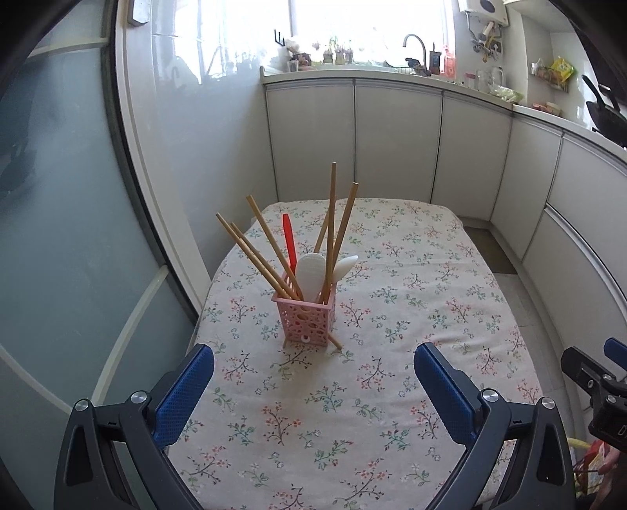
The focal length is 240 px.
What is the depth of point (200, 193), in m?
0.573
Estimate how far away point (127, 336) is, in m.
0.234
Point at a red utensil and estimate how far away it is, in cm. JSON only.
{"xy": [288, 232], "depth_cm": 34.1}
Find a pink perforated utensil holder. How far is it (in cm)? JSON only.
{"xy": [308, 323], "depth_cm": 33.1}
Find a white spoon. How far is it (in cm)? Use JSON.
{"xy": [343, 268], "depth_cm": 30.8}
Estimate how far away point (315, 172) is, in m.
1.107
